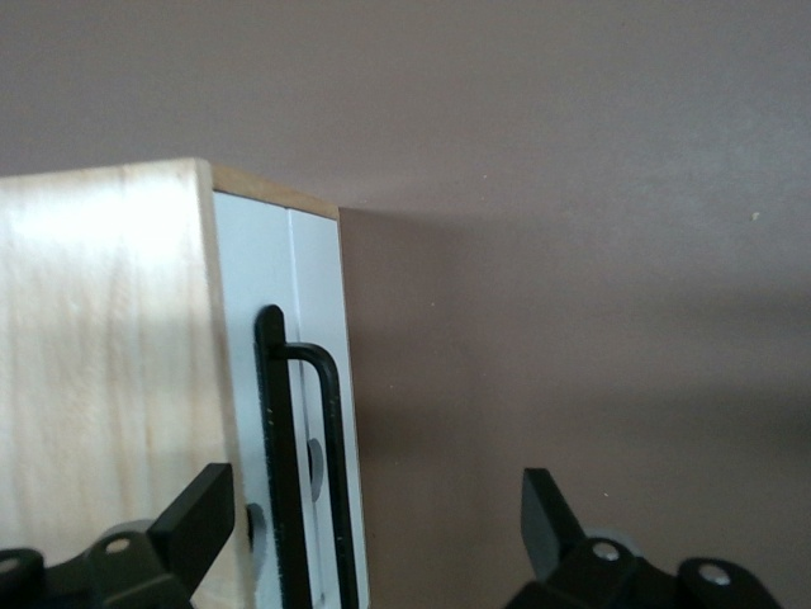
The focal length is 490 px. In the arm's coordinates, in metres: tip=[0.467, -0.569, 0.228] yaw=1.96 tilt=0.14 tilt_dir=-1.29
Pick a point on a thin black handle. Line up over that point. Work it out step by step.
Thin black handle: at (271, 341)
Spot straight below the gripper: (437, 364)
Error right in the picture: about -0.068 m
Error up in the picture: about 0.042 m
Picture right, in the arm's axes = (cos(yaw), sin(yaw)) = (cos(1.96), sin(1.96)) = (-0.379, 0.925)
Picture up, in the arm's axes = (-sin(yaw), cos(yaw)) = (-0.925, -0.379)
Move = error right * picture right + error up * picture up = -0.068 * (-0.379, 0.925) + 0.042 * (-0.925, -0.379) = (-0.013, -0.079) m
New position = tip + move = (0.467, -0.569) + (-0.013, -0.079) = (0.454, -0.648) m
Length of the move = sqrt((-0.013)^2 + (-0.079)^2) = 0.080 m
Lined up to begin with (within 0.02 m)? 0.080 >= 0.02, so no
